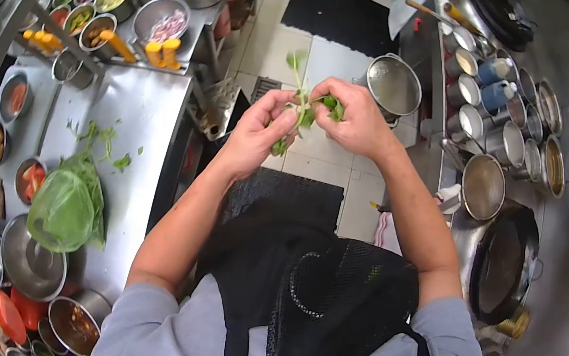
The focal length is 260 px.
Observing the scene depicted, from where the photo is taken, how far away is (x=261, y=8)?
5.271 ft

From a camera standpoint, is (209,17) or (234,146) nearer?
(234,146)

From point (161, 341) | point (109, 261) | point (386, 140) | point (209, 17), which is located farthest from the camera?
point (209, 17)

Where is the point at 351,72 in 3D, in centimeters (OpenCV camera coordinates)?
(46.5, -70.5, 165.0)

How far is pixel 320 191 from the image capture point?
5.091 ft

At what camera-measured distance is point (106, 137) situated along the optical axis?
1.861ft

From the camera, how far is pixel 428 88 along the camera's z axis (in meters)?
0.95

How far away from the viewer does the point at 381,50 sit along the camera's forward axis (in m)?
1.68

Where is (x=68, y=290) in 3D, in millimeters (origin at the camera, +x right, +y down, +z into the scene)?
(-587, 329, 499)

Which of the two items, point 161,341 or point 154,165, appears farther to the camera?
point 154,165

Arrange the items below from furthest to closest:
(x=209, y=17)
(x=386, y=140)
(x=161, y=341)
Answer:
(x=209, y=17) > (x=386, y=140) > (x=161, y=341)

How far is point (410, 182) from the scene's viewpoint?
34.2cm

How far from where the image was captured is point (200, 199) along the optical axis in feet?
1.13

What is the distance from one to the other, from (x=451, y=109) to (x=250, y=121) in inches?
33.11

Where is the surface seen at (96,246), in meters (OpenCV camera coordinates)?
(-0.492, 0.191, 0.550)

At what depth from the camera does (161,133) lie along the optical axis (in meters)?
0.60

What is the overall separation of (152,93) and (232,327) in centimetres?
62.2

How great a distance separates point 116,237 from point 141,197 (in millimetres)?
135

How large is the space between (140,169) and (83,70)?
0.33m

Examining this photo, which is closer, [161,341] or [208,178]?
[161,341]

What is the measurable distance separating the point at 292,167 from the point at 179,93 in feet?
3.26

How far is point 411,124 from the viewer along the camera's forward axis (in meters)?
1.70

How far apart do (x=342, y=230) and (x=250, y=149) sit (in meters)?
1.23
